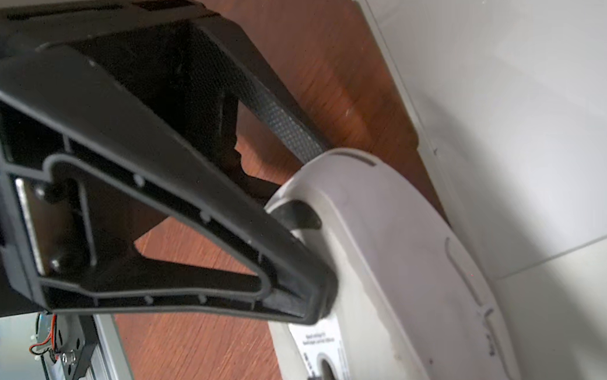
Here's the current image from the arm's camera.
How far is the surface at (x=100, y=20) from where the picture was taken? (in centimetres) Approx. 11.9 cm.
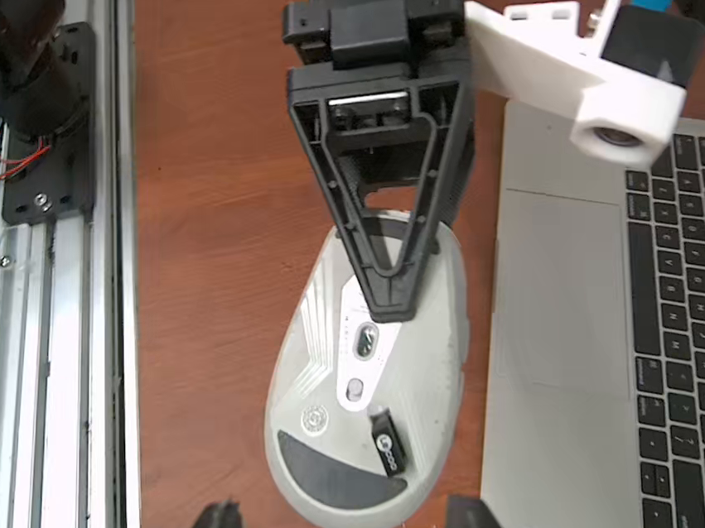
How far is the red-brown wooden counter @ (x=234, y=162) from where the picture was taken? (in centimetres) Approx. 45.1 cm.
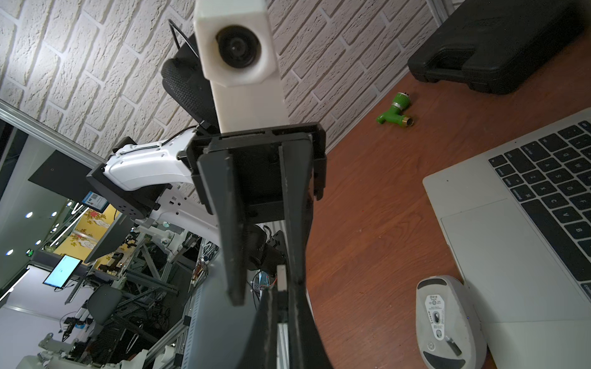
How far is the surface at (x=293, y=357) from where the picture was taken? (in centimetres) Approx. 6.3 cm.
